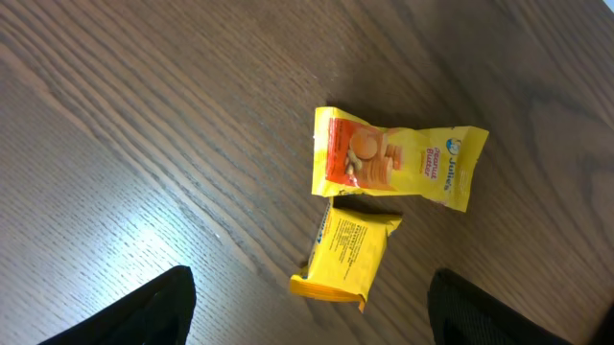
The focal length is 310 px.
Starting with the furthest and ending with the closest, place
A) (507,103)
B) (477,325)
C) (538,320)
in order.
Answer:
1. (538,320)
2. (507,103)
3. (477,325)

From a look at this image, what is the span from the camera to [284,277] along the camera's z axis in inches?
9.89

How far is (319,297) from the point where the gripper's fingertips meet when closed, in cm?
15.4

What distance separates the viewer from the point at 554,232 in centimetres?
26.7

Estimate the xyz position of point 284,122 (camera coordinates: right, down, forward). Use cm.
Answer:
(-1.9, -3.9, 23.9)

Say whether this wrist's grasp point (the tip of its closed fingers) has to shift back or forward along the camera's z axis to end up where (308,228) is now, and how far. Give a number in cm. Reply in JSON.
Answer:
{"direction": "forward", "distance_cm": 15.3}

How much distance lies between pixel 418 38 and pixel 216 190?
19.6cm

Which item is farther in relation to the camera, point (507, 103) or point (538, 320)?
point (538, 320)

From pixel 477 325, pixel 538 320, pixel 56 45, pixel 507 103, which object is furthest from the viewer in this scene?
pixel 538 320

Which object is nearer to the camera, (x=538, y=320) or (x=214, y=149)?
(x=214, y=149)

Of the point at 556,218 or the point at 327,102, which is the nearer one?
the point at 327,102

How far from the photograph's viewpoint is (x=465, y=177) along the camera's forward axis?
23.1 centimetres

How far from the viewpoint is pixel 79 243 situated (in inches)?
9.23

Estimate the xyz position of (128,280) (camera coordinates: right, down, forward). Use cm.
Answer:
(-14.1, 8.3, 24.0)

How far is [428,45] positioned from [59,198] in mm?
305

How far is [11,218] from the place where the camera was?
22.9 cm

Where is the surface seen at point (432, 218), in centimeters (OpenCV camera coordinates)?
(10.2, 3.7, 25.7)

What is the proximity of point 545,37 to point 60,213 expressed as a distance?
1.328ft

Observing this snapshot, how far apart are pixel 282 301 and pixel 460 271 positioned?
0.152m

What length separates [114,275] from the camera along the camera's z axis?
0.239m

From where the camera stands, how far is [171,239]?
0.240 meters

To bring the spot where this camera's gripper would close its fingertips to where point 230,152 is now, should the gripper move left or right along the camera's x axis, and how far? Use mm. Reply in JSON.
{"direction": "left", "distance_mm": 59}

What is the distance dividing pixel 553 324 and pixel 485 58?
241mm

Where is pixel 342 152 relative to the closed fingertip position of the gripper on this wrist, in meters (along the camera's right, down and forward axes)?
(0.025, -0.048, 0.125)

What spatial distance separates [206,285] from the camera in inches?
9.67

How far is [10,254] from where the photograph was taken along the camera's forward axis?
0.759 feet

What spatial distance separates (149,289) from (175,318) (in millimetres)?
15
